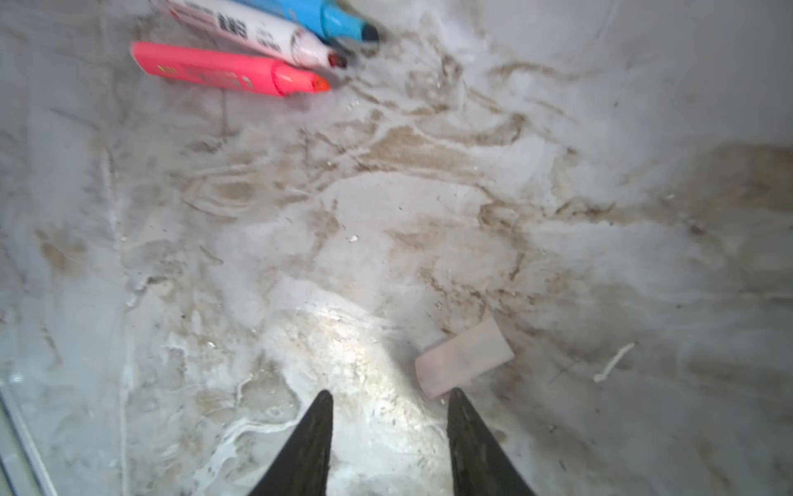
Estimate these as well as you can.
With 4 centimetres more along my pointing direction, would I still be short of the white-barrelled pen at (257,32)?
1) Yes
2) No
1) Yes
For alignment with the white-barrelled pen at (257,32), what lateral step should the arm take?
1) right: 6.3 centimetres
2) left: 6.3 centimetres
2) left: 6.3 centimetres
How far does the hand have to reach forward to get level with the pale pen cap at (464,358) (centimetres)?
2.1 centimetres
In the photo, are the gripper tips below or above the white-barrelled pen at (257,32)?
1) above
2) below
2) below
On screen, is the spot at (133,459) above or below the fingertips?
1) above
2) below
2) below
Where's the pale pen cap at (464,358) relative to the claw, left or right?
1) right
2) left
1) right
